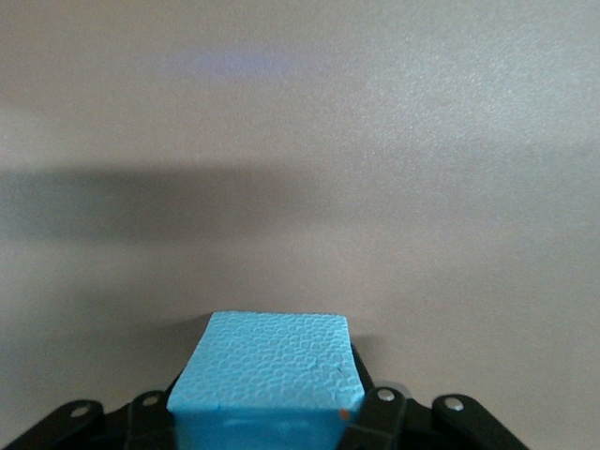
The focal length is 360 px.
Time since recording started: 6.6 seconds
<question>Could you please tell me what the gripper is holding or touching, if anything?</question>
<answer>A blue textured block</answer>
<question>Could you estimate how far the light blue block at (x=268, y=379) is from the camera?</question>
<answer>4.7 in</answer>
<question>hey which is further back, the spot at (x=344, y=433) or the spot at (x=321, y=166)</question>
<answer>The spot at (x=321, y=166)</answer>
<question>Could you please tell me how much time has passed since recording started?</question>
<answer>6.6 seconds have passed since recording started.</answer>
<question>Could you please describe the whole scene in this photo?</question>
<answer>A bright blue block with a bumpy, textured top sits at the bottom of the view between black gripper parts fitted with metal screws. Behind it is a plain greyish-beige surface with a soft dark shadow on the left and a brighter sheen towards the upper right.</answer>
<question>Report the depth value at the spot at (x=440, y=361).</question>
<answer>6.4 in</answer>
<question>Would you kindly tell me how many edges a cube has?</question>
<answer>Twelve edges</answer>
